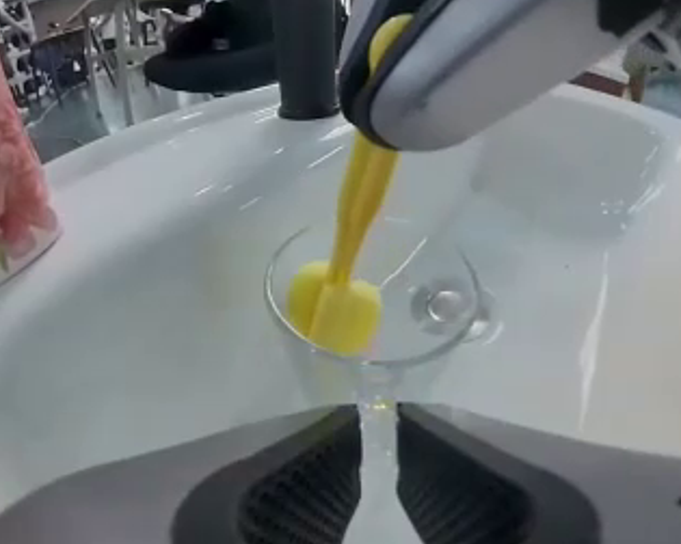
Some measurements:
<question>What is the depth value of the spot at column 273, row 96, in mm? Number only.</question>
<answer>234</answer>
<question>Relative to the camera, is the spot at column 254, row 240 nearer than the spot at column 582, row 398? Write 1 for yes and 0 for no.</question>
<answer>1</answer>
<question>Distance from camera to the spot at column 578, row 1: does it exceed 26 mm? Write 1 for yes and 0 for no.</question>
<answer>1</answer>
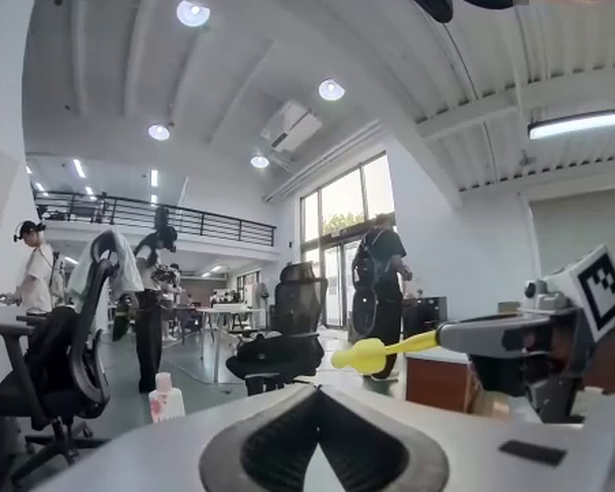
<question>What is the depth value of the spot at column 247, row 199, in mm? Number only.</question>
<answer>6590</answer>
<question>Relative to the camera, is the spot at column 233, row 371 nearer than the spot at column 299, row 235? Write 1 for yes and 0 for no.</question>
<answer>1</answer>
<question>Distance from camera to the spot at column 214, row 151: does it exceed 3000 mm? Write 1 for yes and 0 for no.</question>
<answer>1</answer>
